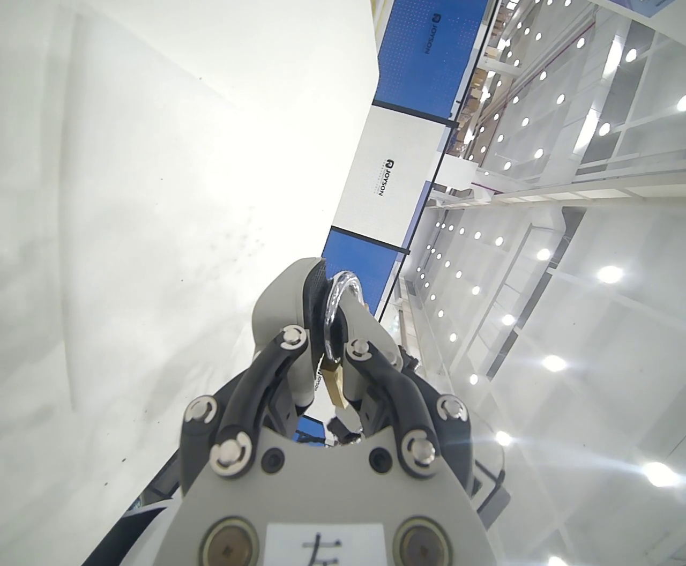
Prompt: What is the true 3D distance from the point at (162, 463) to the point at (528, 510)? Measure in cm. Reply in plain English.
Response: Going straight from the point at (162, 463) to the point at (528, 510) covers 966.6 centimeters.

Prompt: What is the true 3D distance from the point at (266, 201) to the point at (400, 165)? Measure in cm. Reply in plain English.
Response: Going straight from the point at (266, 201) to the point at (400, 165) covers 314.4 centimeters.

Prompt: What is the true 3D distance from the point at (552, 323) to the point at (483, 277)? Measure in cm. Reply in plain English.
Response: Going straight from the point at (552, 323) to the point at (483, 277) covers 287.6 centimeters.

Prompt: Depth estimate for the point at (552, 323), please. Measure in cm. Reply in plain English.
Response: In camera coordinates, the point at (552, 323) has a depth of 742.7 centimeters.

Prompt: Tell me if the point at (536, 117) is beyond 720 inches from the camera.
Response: Nope

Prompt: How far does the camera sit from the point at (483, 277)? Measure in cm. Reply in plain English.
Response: The point at (483, 277) has a depth from the camera of 980.0 centimeters.

